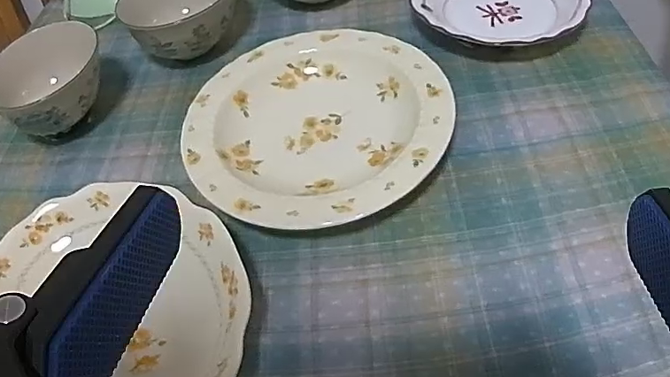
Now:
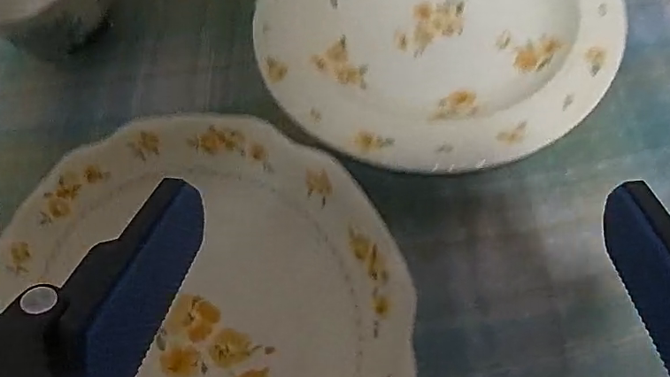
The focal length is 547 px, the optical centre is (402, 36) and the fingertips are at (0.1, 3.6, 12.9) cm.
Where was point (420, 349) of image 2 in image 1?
[263, 353]
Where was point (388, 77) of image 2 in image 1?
[275, 168]
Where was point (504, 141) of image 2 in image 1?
[336, 210]
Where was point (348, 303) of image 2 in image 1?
[216, 312]
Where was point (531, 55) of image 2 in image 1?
[381, 155]
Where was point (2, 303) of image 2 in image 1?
out of view
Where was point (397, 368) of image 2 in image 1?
[231, 354]
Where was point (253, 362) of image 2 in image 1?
[149, 350]
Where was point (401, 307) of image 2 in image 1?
[241, 312]
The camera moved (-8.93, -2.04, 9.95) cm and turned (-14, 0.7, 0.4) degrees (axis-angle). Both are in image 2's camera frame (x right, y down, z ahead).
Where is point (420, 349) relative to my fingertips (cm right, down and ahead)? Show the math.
In image 1: (263, 353)
Lens distortion: too large to triangulate
Estimated depth: about 20.9 cm
Right of the camera: about 0.8 cm
Down from the camera: about 13.5 cm
From the fingertips = (right, down, depth) - fingertips = (0.8, 13.5, 20.9) - (0.1, 3.6, 12.9) = (0.7, 9.9, 8.0) cm
Between the fingers? no
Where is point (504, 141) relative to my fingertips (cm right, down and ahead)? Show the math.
In image 1: (336, 210)
Lens distortion: small
With the camera's turn undone = (336, 210) rotated by (14, -0.7, -0.4) degrees = (333, 71)
Shift in x = 333 - 504 = -171 px
Pixels from centre = 333 - 402 = -69 px
Depth = (focal length * move right - pixels from centre * move ahead) / shift = (547 * (-8.93) - (-69) * 9.95) / (-171) = (-4884.71 - (-686.55)) / (-171) = -4198.16 / (-171) = 24.6 cm
Right of the camera: about 4.7 cm
Down from the camera: about 4.8 cm
From the fingertips = (right, down, depth) - fingertips = (4.7, 4.8, 24.6) - (0.1, 3.6, 12.9) = (4.6, 1.2, 11.7) cm
Between the fingers? no
